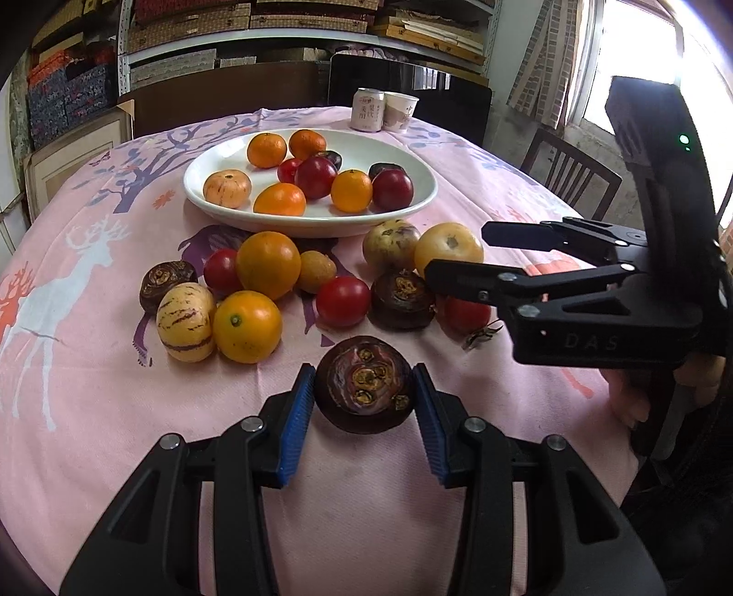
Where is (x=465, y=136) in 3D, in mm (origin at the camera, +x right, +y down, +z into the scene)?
(592, -951, 1339)

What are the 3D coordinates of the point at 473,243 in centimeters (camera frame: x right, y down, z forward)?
(6.7, -3.5, 15.8)

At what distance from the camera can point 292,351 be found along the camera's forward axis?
0.15 meters

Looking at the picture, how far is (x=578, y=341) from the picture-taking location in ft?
0.24

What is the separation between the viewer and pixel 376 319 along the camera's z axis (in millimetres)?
170

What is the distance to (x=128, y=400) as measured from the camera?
10.7cm

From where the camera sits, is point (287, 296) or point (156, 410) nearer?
point (156, 410)

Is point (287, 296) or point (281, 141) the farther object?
point (281, 141)

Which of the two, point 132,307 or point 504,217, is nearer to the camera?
point 132,307

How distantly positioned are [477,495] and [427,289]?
130mm

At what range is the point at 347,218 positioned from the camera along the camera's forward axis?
179 mm

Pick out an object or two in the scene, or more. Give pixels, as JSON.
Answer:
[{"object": "dark purple water chestnut", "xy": [364, 384]}, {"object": "tabletop", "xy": [92, 436]}]

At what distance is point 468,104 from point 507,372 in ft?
5.36

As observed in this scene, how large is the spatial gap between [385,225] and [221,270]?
11.0 centimetres

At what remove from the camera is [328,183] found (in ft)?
0.76

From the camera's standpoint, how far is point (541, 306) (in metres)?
0.08

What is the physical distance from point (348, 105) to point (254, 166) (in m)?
1.02

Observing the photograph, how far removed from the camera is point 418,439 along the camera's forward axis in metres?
0.12
